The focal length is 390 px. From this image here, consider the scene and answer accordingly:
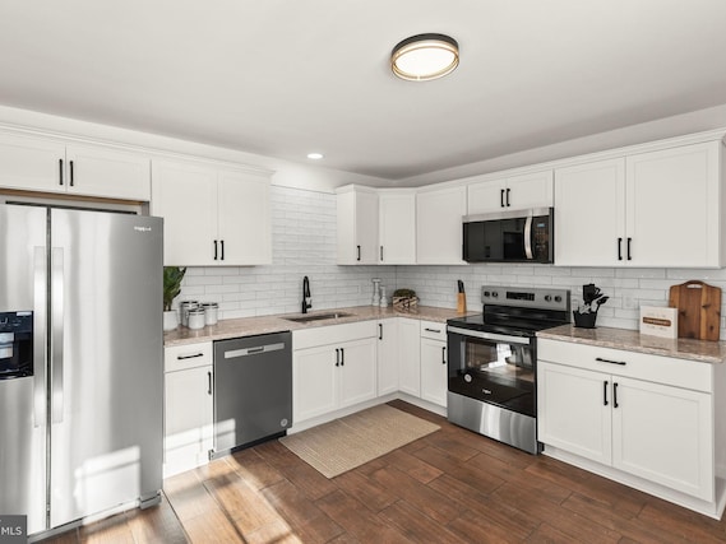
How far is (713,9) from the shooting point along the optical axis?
1.68 metres

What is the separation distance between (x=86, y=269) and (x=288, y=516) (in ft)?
6.08

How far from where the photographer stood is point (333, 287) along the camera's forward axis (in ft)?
14.5

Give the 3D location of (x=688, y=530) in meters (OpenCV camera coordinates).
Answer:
(1.80, 1.43, 2.24)

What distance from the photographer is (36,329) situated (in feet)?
6.50

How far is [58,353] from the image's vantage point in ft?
6.69

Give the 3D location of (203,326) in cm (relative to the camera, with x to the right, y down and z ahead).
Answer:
(-130, 45, 312)

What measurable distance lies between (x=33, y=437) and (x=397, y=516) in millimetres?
2056

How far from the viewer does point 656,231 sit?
276 centimetres

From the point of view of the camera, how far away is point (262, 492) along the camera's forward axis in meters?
2.53

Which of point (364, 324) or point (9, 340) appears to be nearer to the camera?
point (9, 340)

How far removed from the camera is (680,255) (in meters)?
2.67

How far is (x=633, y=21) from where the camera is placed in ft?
5.72

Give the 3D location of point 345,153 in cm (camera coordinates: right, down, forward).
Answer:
(-18, -114, 373)

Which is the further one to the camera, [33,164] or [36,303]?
[33,164]

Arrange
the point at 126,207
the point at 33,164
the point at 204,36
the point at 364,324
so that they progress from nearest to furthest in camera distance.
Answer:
the point at 204,36
the point at 33,164
the point at 126,207
the point at 364,324

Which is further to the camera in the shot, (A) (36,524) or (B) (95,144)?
(B) (95,144)

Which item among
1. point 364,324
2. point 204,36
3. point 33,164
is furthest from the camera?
point 364,324

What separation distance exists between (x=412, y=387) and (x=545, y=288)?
1.59m

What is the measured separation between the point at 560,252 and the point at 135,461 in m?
3.40

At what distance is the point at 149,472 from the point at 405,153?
129 inches

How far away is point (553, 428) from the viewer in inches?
117

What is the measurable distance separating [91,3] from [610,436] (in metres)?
3.71
